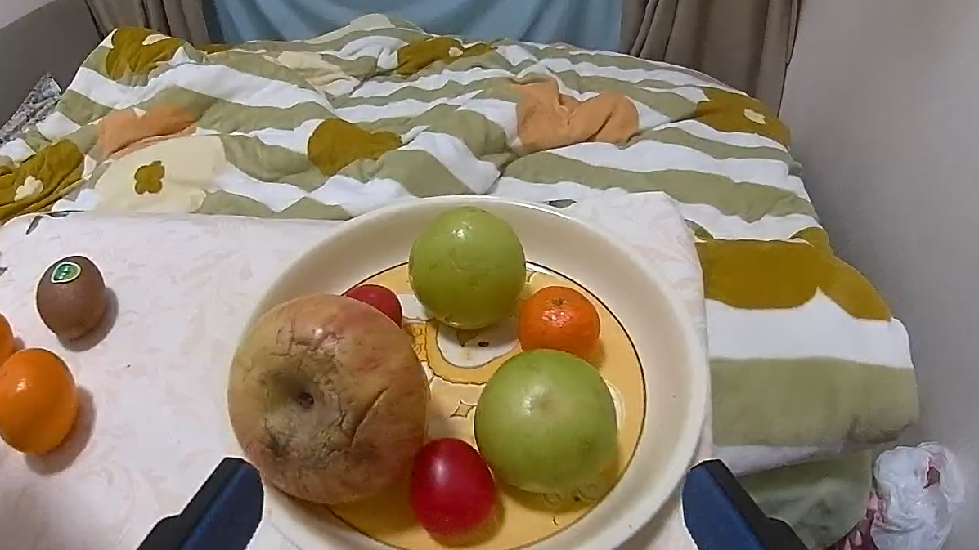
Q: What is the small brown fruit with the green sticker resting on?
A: A pale patterned cloth surface
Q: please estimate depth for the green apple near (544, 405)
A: 15.8 cm
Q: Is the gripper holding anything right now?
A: No, its two dark jaws are open and nothing is gripped between them.
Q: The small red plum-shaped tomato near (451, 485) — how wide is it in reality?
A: 2.9 cm
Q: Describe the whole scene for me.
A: A round cream dish with a yellow centre holds several fruits in different colours, and a few more fruits lie on a pale surface to its left. Behind it is a bed with a green and white striped cover decorated with flower shapes, with curtains at the far end. The dark tips of a gripper show at the bottom of the view.
